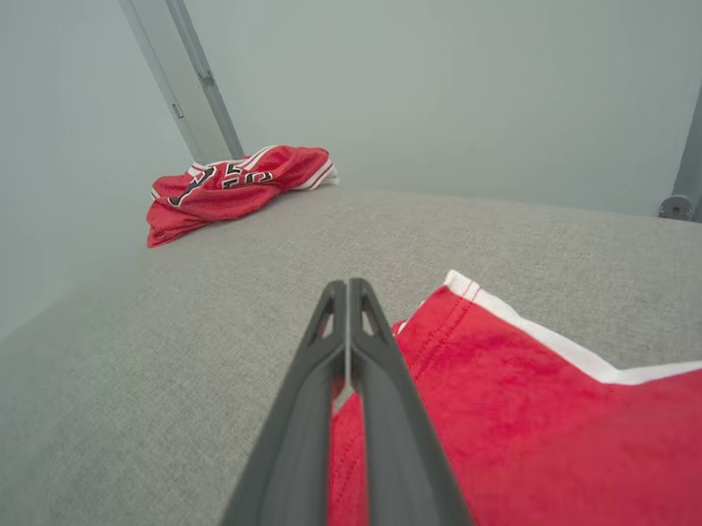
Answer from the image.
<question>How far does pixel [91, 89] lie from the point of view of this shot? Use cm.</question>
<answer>73.5cm.</answer>
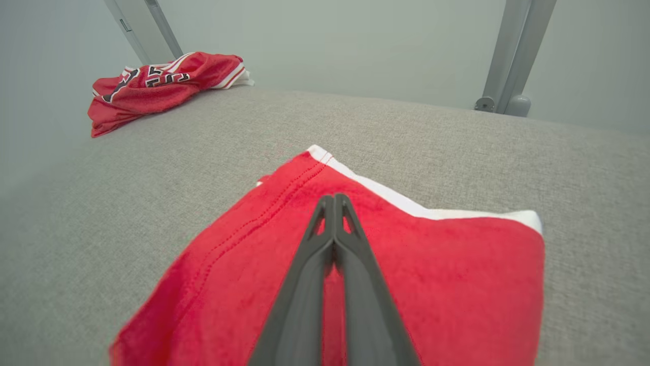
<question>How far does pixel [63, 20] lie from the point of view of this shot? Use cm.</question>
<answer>61.6cm.</answer>
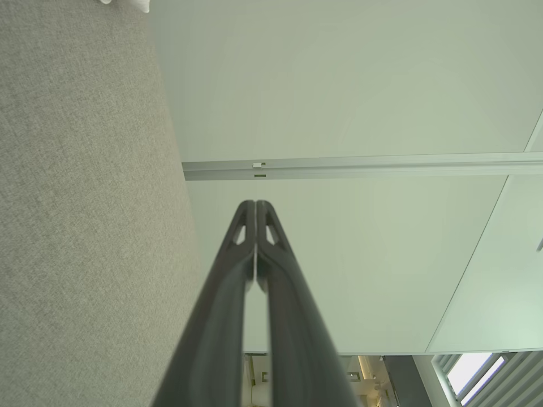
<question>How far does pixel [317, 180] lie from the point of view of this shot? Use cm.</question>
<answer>85.4cm.</answer>
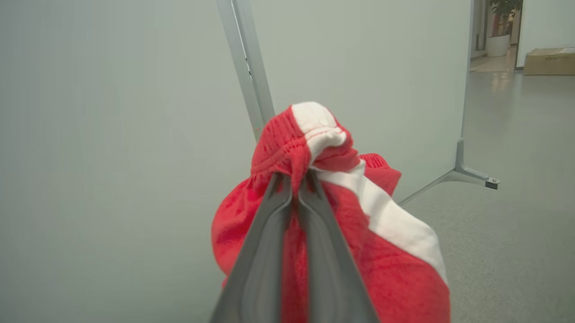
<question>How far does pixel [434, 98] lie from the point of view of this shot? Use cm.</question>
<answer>90.8cm.</answer>
